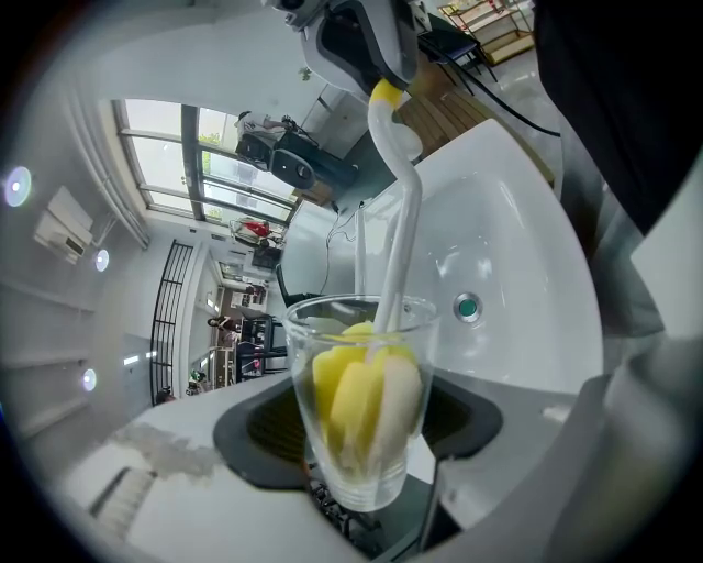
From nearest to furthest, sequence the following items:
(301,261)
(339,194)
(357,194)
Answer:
(357,194) → (339,194) → (301,261)

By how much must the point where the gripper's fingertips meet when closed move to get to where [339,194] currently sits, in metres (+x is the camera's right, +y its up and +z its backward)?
(-0.211, 1.208, -1.770)

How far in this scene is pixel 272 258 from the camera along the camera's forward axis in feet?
15.896

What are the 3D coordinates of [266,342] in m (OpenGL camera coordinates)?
(-0.982, -0.604, -1.626)

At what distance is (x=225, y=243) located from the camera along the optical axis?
430.3cm

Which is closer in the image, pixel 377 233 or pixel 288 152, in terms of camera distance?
pixel 377 233

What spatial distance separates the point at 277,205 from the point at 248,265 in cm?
263.8

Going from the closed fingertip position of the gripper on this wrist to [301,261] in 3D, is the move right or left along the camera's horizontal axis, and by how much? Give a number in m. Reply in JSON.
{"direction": "left", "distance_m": 0.875}

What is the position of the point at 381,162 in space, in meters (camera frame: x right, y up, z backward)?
(0.235, 1.167, -1.317)

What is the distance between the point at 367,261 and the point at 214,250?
6.488 metres

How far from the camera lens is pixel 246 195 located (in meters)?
3.038

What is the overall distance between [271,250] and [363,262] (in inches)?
190.56

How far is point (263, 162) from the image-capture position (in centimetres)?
118.4

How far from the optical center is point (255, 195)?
3.060m

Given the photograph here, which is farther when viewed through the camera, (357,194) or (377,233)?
(357,194)

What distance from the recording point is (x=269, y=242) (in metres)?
4.432

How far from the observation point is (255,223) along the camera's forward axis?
11.382 feet

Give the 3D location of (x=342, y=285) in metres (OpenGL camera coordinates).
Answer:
(-0.121, 0.016, -1.392)

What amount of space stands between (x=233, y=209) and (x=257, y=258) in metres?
1.859

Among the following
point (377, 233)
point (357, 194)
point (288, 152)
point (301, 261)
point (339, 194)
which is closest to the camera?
point (377, 233)

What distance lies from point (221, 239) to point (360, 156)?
476.3 centimetres

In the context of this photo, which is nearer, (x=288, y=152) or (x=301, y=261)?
(x=288, y=152)

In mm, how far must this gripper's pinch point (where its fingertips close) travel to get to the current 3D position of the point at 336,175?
1911

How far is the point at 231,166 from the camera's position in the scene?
2.288 metres

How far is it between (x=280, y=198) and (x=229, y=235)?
209.1cm

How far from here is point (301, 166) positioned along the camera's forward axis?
48.18 inches
